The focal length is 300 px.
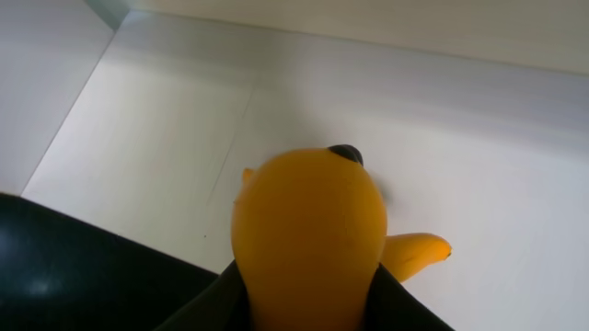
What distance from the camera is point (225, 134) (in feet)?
0.742

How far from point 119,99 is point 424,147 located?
249mm

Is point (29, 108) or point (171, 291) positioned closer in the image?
point (171, 291)

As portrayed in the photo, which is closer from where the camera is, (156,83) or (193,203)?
(193,203)

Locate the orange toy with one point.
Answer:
(308, 229)

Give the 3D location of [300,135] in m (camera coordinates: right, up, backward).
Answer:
(0.009, 0.022, -0.214)

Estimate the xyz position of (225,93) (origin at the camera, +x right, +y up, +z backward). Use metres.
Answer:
(-0.050, 0.059, -0.239)

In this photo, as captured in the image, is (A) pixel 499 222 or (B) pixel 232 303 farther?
(A) pixel 499 222

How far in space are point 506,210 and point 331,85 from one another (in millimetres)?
138

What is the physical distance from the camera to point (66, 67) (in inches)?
10.21

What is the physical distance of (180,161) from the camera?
226 millimetres

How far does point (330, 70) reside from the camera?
227mm

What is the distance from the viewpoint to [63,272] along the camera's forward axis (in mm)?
219

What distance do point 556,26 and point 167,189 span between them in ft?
0.875

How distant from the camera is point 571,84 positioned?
0.191m

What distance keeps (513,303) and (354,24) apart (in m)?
0.201

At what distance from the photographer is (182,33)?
269 millimetres

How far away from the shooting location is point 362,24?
8.44 inches
